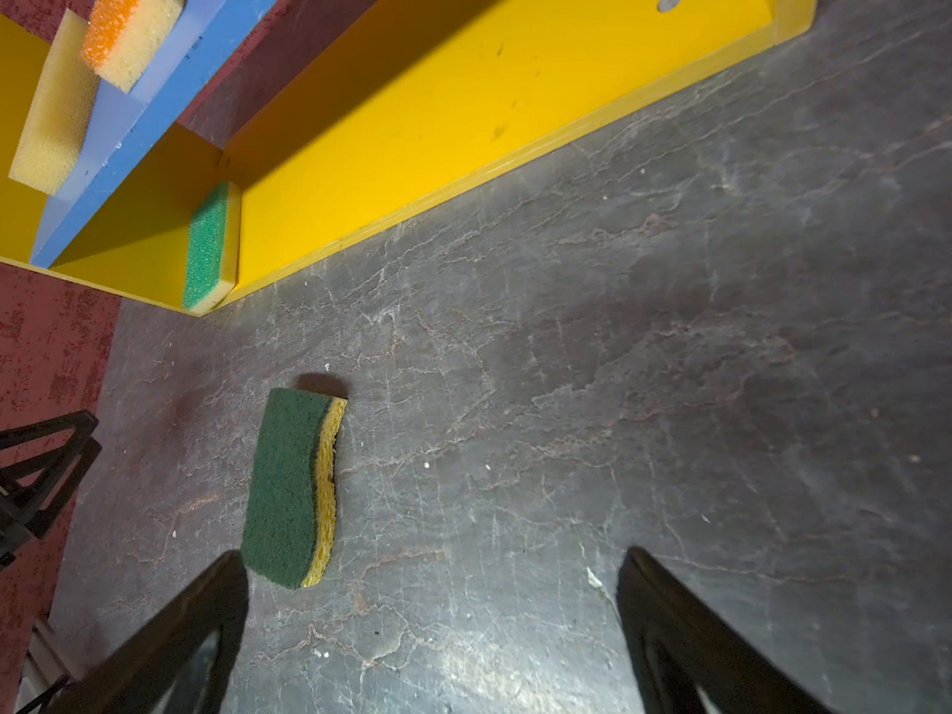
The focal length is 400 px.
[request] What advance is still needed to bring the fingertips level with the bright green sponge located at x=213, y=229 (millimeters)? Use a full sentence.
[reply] The axial distance from the jaws to the bright green sponge located at x=213, y=229 is 343 millimeters.
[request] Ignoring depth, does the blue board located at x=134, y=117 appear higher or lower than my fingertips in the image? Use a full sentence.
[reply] In the image, the blue board located at x=134, y=117 appears higher than the fingertips.
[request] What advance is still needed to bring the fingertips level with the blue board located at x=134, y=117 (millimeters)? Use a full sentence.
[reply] The axial distance from the jaws to the blue board located at x=134, y=117 is 169 millimeters.
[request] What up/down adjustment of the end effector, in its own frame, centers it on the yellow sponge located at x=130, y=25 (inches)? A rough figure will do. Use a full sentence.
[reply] The up/down move of the end effector in its own frame that lines it up with the yellow sponge located at x=130, y=25 is 5 inches up.
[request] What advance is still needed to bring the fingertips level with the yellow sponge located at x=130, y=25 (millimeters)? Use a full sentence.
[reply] The axial distance from the jaws to the yellow sponge located at x=130, y=25 is 169 millimeters.
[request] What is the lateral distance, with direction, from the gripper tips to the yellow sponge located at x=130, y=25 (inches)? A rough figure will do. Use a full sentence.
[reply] Relative to the jaws, the side-to-side position of the yellow sponge located at x=130, y=25 is 6 inches to the left.
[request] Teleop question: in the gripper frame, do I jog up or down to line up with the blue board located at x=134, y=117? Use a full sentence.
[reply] To aim directly at the blue board located at x=134, y=117, the end effector must shift, in its own frame, up.
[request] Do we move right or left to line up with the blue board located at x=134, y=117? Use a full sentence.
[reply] To center on the blue board located at x=134, y=117, the arm must translate left.
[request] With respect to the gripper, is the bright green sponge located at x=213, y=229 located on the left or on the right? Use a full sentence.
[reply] To reach the bright green sponge located at x=213, y=229, the hand has to go left.
